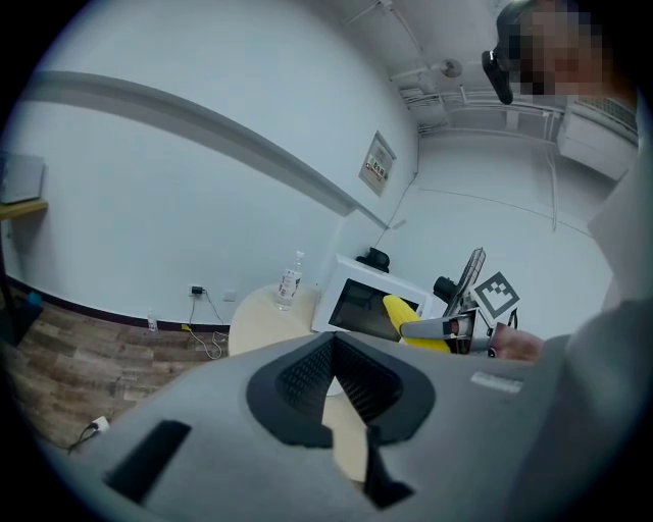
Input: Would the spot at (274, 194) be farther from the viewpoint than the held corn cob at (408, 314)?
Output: Yes
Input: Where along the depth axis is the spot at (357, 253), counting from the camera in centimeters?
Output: About 170.9 cm.
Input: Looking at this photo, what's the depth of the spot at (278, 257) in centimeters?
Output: Maybe 121.9 cm.
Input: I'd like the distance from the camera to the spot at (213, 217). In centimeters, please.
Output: About 83.0 cm from the camera.
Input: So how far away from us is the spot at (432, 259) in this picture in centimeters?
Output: Depth: 153.3 cm.
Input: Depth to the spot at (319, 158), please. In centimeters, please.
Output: I'd say 99.2 cm.
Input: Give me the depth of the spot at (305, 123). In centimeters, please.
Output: I'd estimate 83.1 cm.
